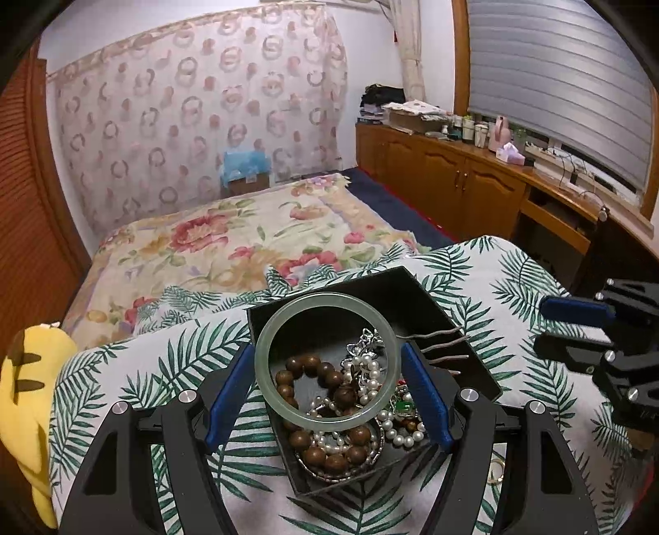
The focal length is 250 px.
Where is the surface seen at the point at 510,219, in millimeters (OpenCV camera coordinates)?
(905, -302, 1003)

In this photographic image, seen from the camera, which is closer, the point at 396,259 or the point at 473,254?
the point at 473,254

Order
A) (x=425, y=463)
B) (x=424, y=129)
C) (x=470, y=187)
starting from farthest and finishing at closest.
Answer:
(x=424, y=129), (x=470, y=187), (x=425, y=463)

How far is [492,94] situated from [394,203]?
1.22 metres

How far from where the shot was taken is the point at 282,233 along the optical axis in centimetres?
91.0

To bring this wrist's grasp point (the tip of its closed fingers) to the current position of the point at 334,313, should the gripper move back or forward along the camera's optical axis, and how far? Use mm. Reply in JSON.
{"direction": "forward", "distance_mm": 66}

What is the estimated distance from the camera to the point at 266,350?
11.5 centimetres

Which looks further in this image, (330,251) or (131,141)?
(131,141)

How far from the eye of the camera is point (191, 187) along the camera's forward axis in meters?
1.64

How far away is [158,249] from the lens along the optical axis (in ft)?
2.83

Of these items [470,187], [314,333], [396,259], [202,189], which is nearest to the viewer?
[314,333]

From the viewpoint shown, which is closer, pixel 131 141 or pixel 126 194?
pixel 131 141

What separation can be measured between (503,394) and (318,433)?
0.516 feet

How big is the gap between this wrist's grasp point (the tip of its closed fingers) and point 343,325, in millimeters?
74

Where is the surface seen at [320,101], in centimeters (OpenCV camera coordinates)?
(-6.7, -139.4, 162.6)

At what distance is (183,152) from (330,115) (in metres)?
1.18

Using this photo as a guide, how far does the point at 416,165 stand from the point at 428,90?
0.79 metres

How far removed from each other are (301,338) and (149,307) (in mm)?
631

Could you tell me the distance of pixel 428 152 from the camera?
134.9cm

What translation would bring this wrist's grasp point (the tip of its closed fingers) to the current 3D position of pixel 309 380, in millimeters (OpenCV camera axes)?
(-15, 43, 55)

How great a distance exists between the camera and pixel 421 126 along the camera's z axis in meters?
1.33

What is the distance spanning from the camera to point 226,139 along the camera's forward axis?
156.4cm

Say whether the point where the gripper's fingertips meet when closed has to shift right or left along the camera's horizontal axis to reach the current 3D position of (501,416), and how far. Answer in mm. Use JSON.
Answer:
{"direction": "right", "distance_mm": 59}

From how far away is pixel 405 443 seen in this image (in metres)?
0.14

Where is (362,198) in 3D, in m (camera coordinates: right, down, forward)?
(0.152, -0.379, 1.123)

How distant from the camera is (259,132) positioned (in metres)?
1.63

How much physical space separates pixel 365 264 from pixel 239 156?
4.946 ft
